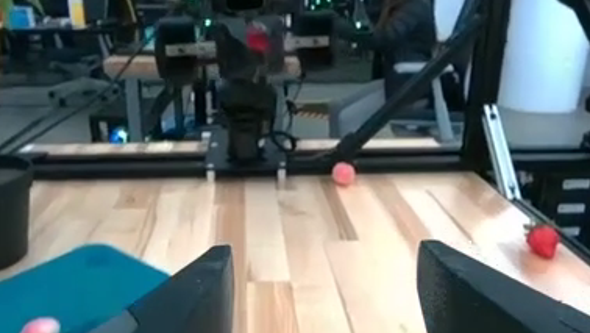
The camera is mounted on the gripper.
Is the pink ball at column 41, row 330 on the left or right of the gripper as seen in the photo? Tell me briefly.
Answer: It's left for the pink ball at column 41, row 330.
How much more must the gripper move forward for its fingers to be level with the pink ball at column 41, row 330? No need to be exact. Tell me briefly.
Answer: I'd say 0.23 metres.
